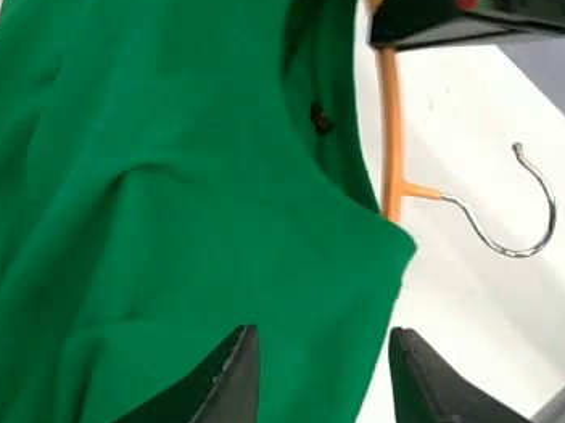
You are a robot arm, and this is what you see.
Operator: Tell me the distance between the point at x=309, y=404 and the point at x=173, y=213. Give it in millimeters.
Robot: 97 mm.
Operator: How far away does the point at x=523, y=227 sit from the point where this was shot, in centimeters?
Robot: 58.6 cm.
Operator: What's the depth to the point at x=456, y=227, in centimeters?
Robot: 55.9 cm.
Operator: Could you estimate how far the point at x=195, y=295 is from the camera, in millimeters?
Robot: 259 mm.
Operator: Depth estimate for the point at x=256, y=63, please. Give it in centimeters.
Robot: 27.0 cm.
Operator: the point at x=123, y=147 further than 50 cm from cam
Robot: No.
